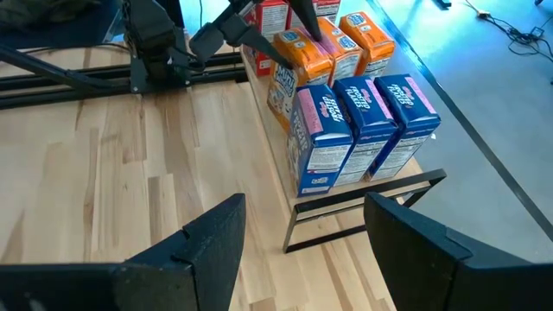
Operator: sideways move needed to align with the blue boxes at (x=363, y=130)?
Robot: 7cm to the right
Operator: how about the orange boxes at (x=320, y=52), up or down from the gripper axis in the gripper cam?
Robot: up
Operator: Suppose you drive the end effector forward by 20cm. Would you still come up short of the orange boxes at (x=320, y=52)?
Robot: yes
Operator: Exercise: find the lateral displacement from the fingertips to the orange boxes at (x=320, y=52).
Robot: 3cm to the right
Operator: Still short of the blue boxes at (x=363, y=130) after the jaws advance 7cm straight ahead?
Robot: yes
